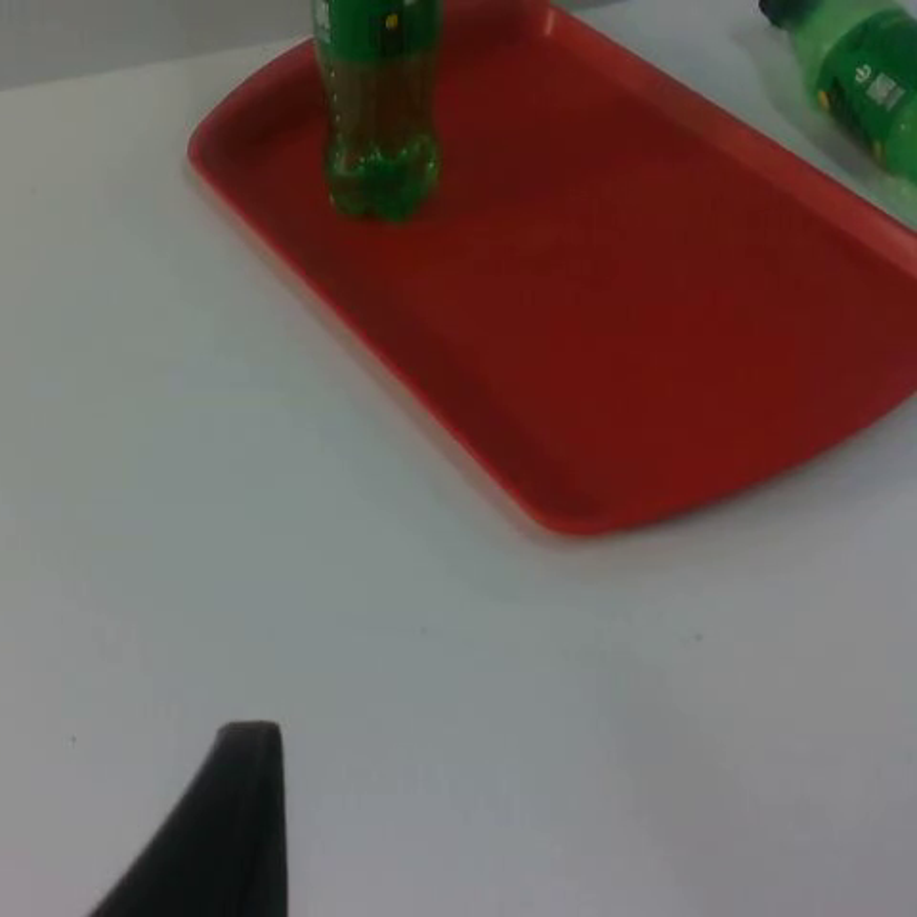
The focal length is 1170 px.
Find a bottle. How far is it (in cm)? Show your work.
Location: (375, 46)
Edge pixels: (329, 109), (430, 109)
Span in pixels = 430 − 329 = 101 px
Actual span ≈ 5.0 cm
Depth = focal length × actual span / span in pixels = 1170 × 5.0 / 101 = 57.9 cm
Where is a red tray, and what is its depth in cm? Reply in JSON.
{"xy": [642, 310], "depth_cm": 56.3}
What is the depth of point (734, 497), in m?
0.49
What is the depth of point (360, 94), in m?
0.56
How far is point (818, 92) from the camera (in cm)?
63.3
